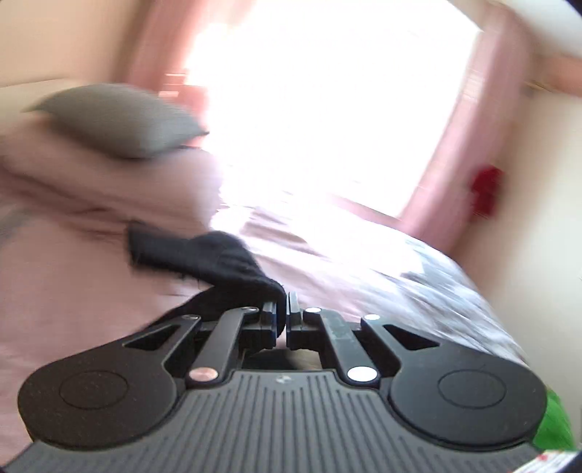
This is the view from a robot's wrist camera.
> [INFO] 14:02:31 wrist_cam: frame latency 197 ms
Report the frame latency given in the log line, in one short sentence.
The frame latency is 197 ms.
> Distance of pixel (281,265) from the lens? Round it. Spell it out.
Sixty-seven centimetres
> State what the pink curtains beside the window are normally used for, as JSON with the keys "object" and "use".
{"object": "curtains", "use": "blocking light and giving privacy at a window"}
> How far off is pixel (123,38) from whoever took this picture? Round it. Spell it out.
One hundred eight centimetres
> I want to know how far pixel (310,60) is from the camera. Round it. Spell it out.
One hundred forty-four centimetres
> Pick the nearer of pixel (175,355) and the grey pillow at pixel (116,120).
Pixel (175,355)
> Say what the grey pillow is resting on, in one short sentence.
The grey pillow is resting on the pink bedding.
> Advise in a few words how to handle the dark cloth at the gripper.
Grip firmly, lift slowly, avoid snagging.
